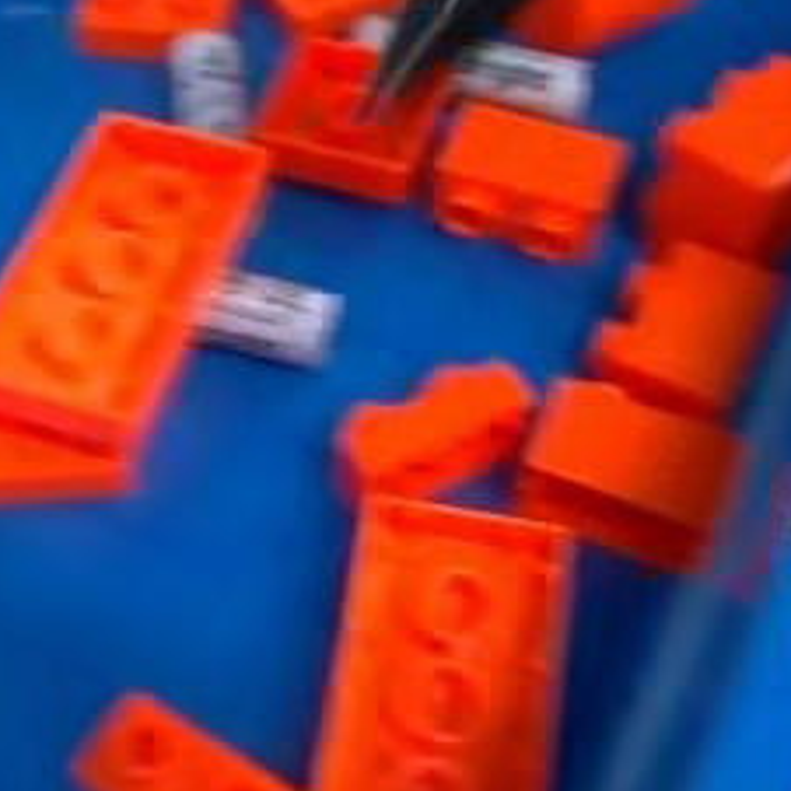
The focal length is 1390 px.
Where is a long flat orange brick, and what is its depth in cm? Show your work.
Pixel: (103, 274)
Endpoints: (26, 237), (193, 318)
Span in the image = √((193 − 26)² + (318 − 237)²) = 186 px
True span ≈ 3.1 cm
Depth = focal length × true span ÷ span in the image = 1390 × 3.1 ÷ 186 = 23.2 cm
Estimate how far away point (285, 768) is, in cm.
20.0
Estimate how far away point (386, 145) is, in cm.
25.5
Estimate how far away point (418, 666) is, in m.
0.191
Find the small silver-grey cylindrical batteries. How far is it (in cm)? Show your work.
Pixel: (267, 313)
Endpoints: (206, 300), (334, 335)
Span in the image = √((334 − 206)² + (335 − 300)²) = 133 px
True span ≈ 2.3 cm
Depth = focal length × true span ÷ span in the image = 1390 × 2.3 ÷ 133 = 24.0 cm
